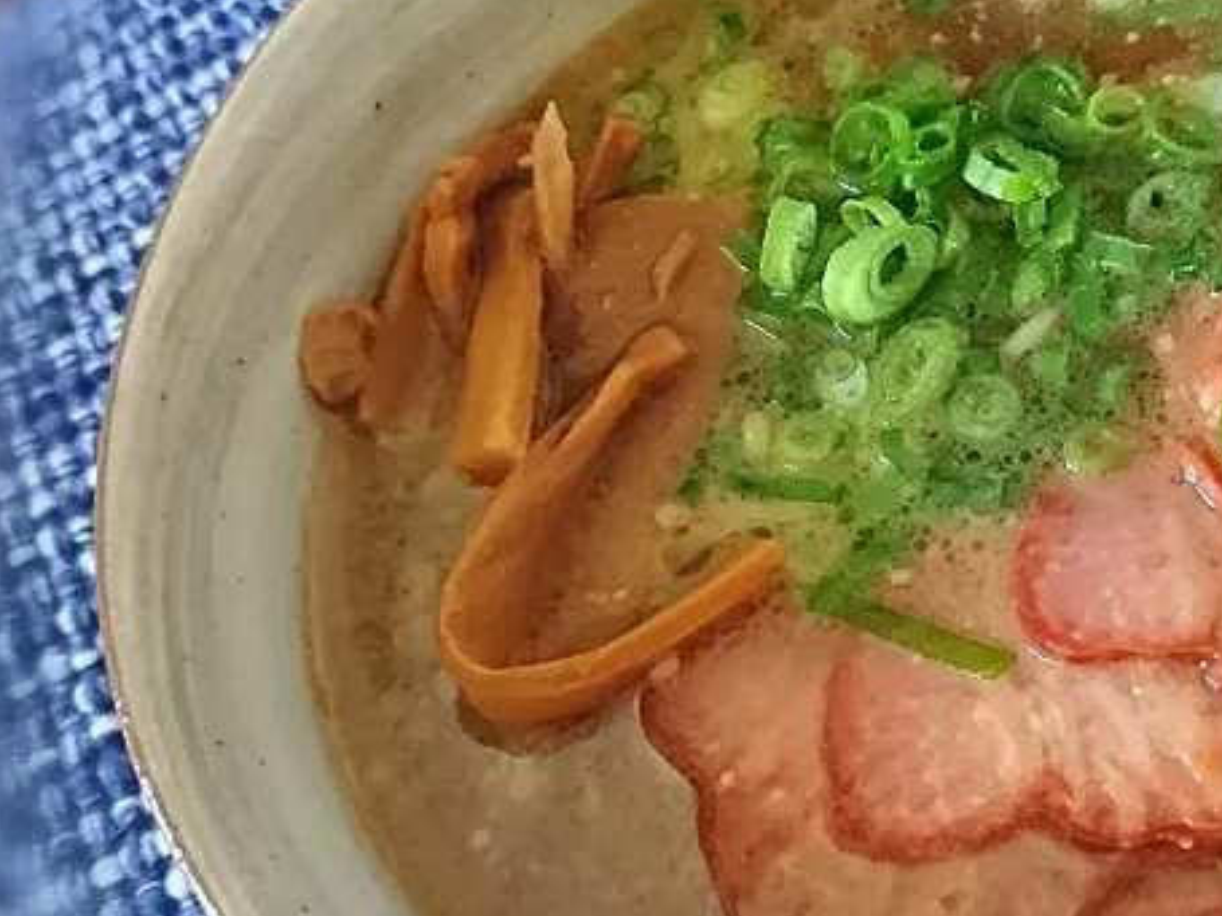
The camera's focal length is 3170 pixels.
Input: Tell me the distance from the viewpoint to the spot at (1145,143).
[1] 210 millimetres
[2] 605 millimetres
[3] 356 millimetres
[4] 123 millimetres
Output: 3
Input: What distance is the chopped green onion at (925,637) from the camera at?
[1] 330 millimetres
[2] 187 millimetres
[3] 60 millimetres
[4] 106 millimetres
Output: 1
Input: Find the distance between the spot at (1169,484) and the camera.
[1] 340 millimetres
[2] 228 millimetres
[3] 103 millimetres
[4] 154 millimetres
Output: 1
